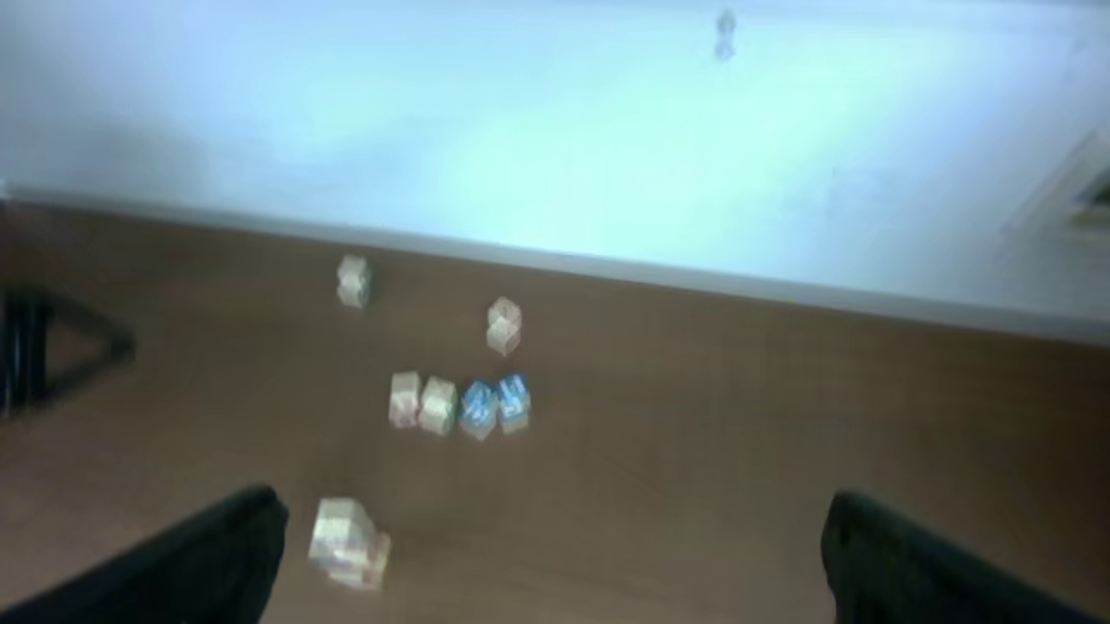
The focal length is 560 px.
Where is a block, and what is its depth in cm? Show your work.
Pixel: (437, 399)
Edges: (434, 431), (442, 380)
Apparent span = sqrt((442 - 434)^2 + (431 - 380)^2) = 52 px
Physical span ≈ 5.8 cm
Distance from the camera = focal length * physical span / apparent span = 560 * 5.8 / 52 = 62.5 cm
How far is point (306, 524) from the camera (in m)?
0.58
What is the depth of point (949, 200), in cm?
58.2
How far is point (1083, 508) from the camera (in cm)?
56.8
